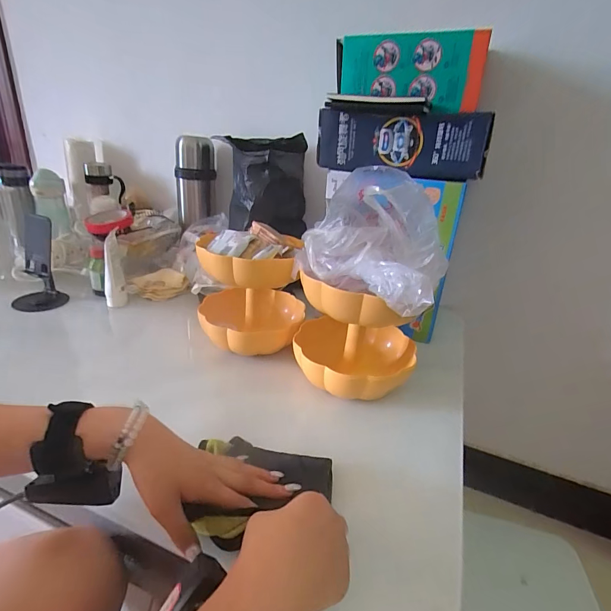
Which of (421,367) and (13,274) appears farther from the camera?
(13,274)

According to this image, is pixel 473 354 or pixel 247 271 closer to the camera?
pixel 247 271

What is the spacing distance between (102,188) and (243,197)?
1.658 ft

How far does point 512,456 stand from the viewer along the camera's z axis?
923mm

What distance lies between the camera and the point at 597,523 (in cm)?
84.9

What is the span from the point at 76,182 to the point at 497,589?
138.4 centimetres

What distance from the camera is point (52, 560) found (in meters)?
0.311

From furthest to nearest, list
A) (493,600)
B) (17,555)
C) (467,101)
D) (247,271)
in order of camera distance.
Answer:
(493,600)
(467,101)
(247,271)
(17,555)

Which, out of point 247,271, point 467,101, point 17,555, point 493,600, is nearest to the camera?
point 17,555

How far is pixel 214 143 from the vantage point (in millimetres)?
852

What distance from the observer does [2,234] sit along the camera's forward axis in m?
0.854

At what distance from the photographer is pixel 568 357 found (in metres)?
0.824

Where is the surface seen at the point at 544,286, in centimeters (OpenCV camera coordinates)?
(51.3, -4.0, 80.0)

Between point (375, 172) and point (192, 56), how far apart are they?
0.445 m

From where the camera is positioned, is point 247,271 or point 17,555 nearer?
point 17,555

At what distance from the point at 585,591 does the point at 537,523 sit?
17.2 cm

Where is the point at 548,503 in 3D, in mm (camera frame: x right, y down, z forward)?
(589, 478, 900)

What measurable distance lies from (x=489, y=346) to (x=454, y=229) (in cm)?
39.5

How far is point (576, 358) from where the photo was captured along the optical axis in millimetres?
817

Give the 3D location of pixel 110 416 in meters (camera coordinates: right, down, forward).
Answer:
(-0.166, 0.095, 0.317)

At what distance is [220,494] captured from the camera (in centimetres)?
33.4

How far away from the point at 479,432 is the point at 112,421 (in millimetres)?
895

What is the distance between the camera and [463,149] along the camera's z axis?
1.835 ft
